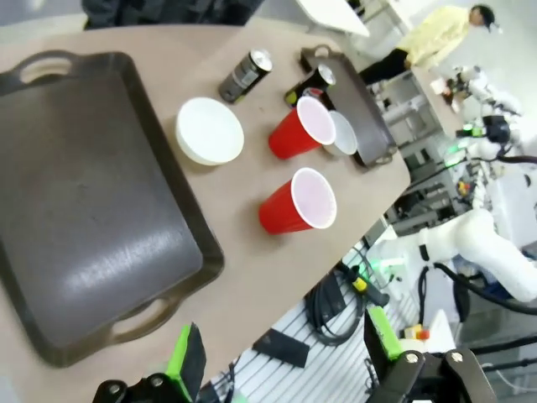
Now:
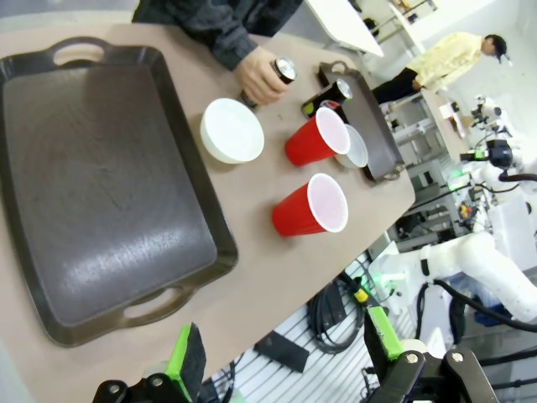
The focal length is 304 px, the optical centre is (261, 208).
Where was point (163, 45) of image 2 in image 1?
[131, 48]
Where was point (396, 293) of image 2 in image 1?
[396, 278]
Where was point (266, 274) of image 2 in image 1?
[256, 274]
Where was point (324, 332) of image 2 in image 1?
[324, 325]
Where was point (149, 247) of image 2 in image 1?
[132, 260]
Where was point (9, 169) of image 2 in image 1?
out of view
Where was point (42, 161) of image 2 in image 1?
[17, 185]
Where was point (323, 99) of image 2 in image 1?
[305, 87]
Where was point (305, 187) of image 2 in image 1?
[289, 184]
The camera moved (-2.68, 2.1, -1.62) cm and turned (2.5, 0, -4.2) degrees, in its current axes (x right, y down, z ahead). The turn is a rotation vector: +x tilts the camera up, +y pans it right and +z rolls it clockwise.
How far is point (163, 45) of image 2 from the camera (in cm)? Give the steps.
Same point in image 1: (131, 48)
Lens distortion: too large to triangulate
Estimated depth ≈ 51.0 cm
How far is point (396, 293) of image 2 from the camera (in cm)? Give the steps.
Same point in image 1: (396, 278)
Lens distortion: too large to triangulate
Estimated depth ≈ 102.4 cm
